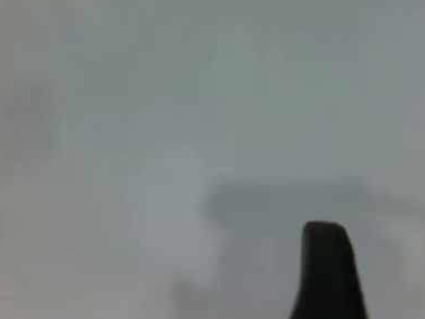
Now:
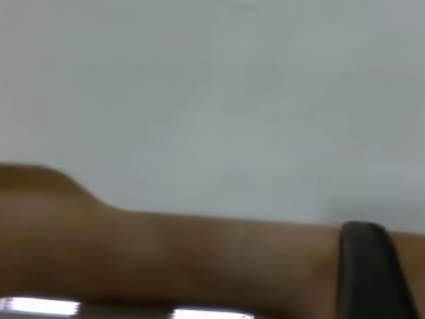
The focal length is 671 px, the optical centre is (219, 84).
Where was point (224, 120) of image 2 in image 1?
[130, 307]
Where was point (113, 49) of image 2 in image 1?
[38, 186]
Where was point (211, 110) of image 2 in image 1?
[120, 291]
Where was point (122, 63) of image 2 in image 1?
[42, 206]
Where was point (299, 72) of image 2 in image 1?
[226, 281]
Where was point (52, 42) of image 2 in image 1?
out of view
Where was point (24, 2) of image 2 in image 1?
out of view
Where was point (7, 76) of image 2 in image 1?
out of view
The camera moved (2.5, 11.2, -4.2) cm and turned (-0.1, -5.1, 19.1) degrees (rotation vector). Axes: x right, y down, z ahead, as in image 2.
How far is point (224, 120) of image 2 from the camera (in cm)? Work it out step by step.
Same point in image 1: (130, 307)
Lens distortion: small
With the camera's turn undone = (130, 307) rotated by (0.1, 5.1, -19.1) degrees = (266, 312)
Parallax in y = 312 - 120 = 192 px
Pixels from centre = 312 - 84 = 228 px
Depth = (focal length * move down - pixels from centre * move ahead) / parallax = (671 * 11.2 - 228 * (-4.2)) / 192 = (7515.2 - (-957.6)) / 192 = 8472.8 / 192 = 44.1 cm
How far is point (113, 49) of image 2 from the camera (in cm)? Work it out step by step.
Same point in image 1: (38, 186)
Lens distortion: small
With the camera's turn undone = (38, 186) rotated by (0.1, 5.1, -19.1) degrees = (142, 226)
Parallax in y = 226 - 49 = 177 px
Pixels from centre = 226 - 84 = 142 px
Depth = (focal length * move down - pixels from centre * move ahead) / parallax = (671 * 11.2 - 142 * (-4.2)) / 177 = (7515.2 - (-596.4)) / 177 = 8111.6 / 177 = 45.8 cm
